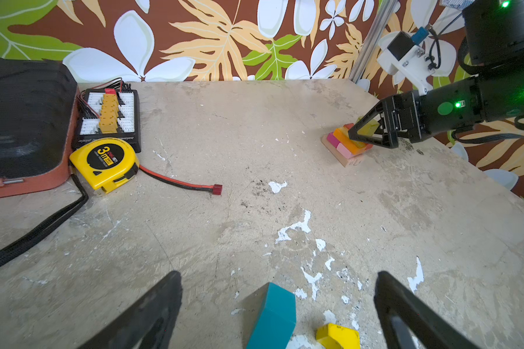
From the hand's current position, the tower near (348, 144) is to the right.
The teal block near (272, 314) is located 0.09 m from the end effector's fingertips.
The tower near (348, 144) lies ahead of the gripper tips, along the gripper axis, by 0.28 m.
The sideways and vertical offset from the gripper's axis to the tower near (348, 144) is 0.13 m right and 0.03 m down.
